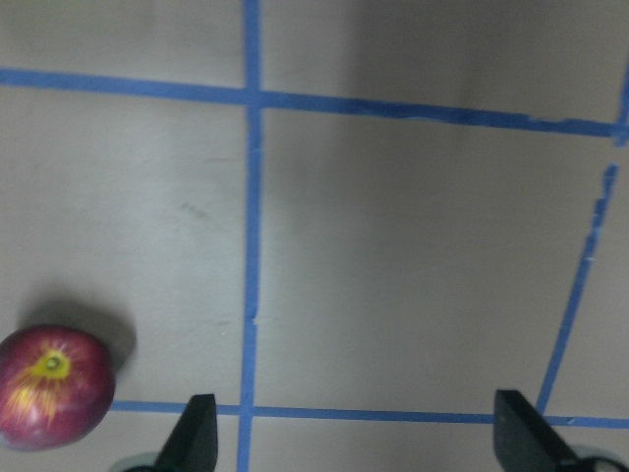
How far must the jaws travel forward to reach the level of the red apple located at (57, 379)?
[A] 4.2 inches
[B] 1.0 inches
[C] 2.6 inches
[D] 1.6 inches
A
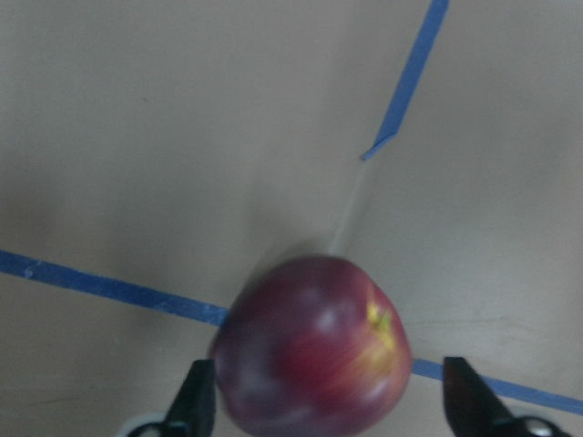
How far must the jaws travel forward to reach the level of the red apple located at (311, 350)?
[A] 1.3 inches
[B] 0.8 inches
A
